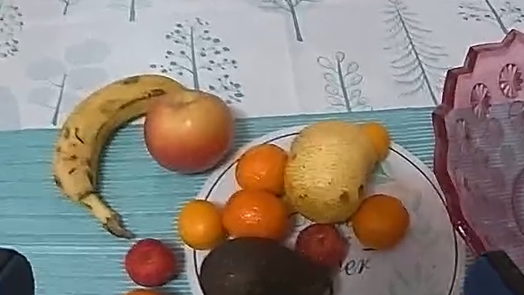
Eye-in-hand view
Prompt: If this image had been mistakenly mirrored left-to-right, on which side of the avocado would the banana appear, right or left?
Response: Right.

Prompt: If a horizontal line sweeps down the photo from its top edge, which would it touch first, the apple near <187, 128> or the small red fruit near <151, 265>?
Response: The apple.

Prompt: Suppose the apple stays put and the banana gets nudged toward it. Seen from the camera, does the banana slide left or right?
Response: Right.

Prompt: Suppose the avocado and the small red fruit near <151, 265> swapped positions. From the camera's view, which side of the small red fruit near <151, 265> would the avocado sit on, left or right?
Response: Left.

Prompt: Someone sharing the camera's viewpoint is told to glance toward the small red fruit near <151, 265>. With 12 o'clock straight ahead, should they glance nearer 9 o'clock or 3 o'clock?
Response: 9 o'clock.

